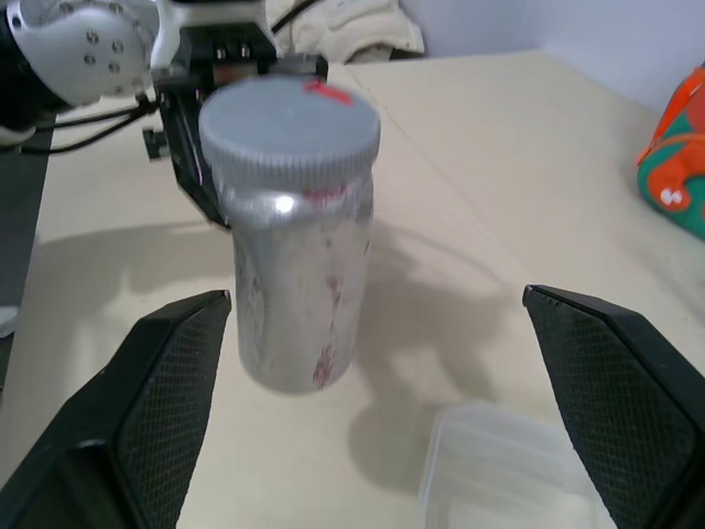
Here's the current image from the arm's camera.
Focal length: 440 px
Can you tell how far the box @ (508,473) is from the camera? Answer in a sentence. As far as I can tell, the box @ (508,473) is 26.0 centimeters from the camera.
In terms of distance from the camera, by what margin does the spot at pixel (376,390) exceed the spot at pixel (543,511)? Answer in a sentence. Compared with the spot at pixel (543,511), the spot at pixel (376,390) is farther from the lens by 4.9 centimeters.
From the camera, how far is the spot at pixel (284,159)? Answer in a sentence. The photo places the spot at pixel (284,159) at a depth of 10.2 centimeters.
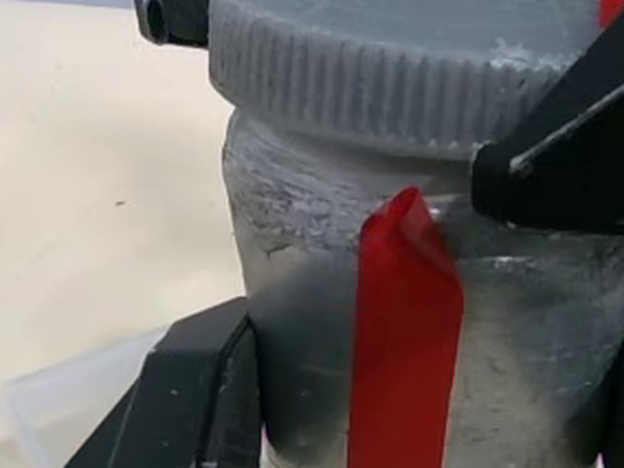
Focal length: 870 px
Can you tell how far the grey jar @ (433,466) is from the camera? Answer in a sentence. As far as I can tell, the grey jar @ (433,466) is 8.1 centimeters from the camera.
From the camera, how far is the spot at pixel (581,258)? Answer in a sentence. The photo places the spot at pixel (581,258) at a depth of 7.5 centimeters.
